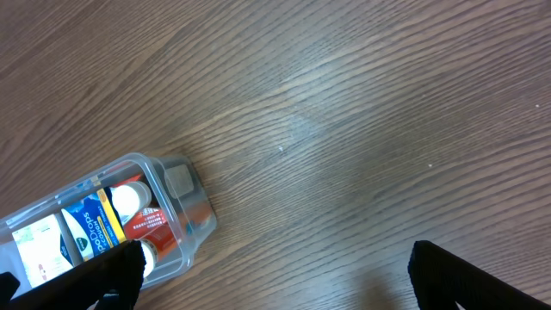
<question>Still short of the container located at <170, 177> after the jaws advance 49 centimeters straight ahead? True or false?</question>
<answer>false</answer>
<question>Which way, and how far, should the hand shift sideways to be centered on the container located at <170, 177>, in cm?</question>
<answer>left: 11 centimeters</answer>
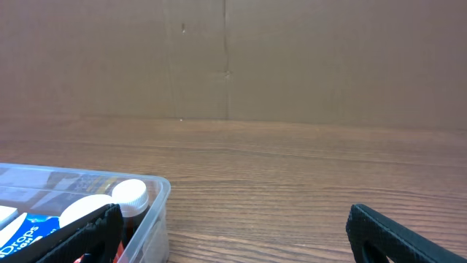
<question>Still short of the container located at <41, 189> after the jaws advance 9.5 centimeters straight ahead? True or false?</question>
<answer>true</answer>
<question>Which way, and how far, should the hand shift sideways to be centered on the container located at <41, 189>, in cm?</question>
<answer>left: 24 centimeters</answer>
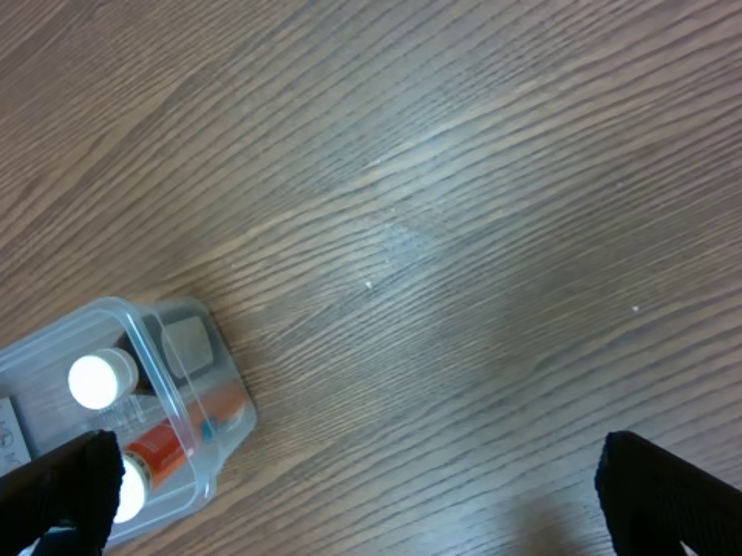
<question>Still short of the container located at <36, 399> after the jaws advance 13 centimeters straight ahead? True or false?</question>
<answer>true</answer>
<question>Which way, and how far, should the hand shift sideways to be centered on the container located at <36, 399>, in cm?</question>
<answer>left: 27 centimeters</answer>
